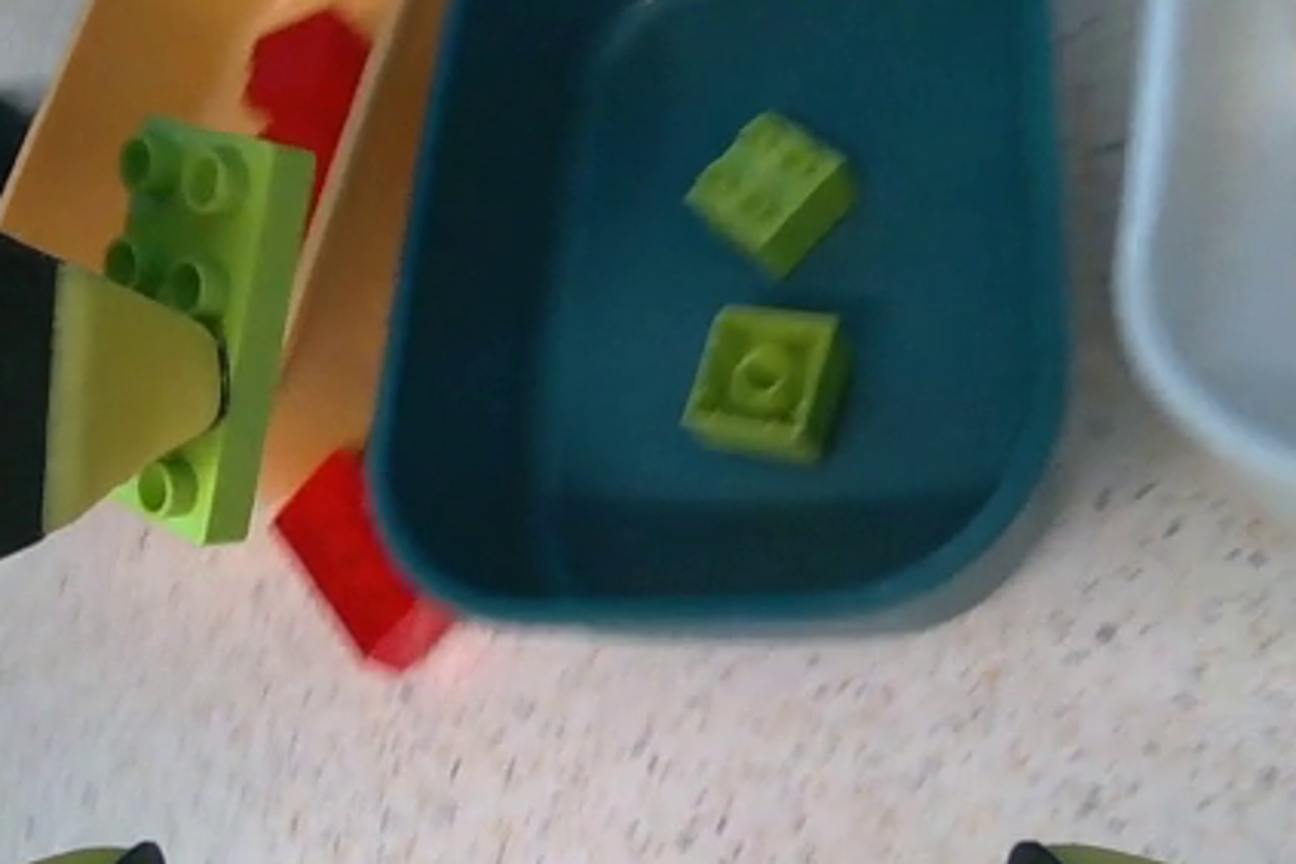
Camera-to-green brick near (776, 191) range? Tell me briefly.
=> Depth: 12.9 inches.
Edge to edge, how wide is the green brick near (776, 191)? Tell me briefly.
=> About 1.4 inches across.
